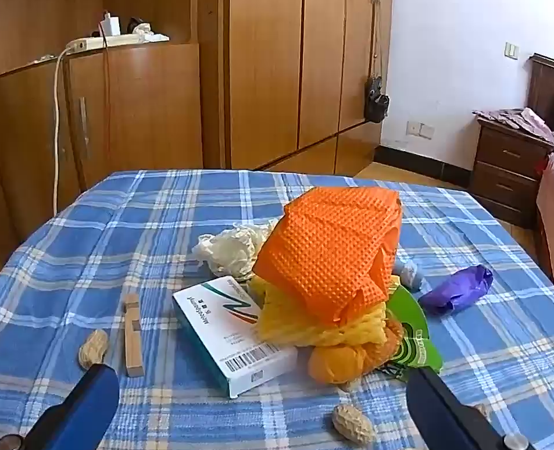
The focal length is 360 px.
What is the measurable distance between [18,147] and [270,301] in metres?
0.93

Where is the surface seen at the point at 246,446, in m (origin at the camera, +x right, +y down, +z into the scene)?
(-0.016, 0.118, 0.165)

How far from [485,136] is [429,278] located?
1.72 metres

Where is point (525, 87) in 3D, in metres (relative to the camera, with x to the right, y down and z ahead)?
(1.476, -0.870, 1.649)

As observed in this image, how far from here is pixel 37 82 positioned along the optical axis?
66.8 centimetres

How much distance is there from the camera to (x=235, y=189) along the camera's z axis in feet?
1.51

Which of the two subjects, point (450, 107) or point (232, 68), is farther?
point (450, 107)

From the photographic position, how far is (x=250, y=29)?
883 millimetres

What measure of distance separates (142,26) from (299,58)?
1.764 ft

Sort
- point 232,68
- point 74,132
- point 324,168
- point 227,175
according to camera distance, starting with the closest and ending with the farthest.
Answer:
point 227,175 → point 74,132 → point 232,68 → point 324,168

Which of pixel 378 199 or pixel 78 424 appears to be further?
pixel 378 199

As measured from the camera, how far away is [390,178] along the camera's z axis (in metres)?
2.13

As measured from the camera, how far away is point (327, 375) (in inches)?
7.47

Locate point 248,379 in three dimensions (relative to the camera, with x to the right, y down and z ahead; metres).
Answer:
(-0.016, 0.089, 0.192)

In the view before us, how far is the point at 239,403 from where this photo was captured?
190 mm

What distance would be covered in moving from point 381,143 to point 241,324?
229.6 cm

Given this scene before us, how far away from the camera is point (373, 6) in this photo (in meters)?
1.59

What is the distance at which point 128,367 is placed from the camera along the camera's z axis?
0.648 ft

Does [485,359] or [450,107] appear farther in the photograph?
[450,107]

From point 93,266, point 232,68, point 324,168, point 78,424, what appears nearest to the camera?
point 78,424

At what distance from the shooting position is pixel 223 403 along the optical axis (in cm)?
18.9

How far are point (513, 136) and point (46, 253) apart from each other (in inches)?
78.05

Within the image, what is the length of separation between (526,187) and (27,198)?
219.4 cm
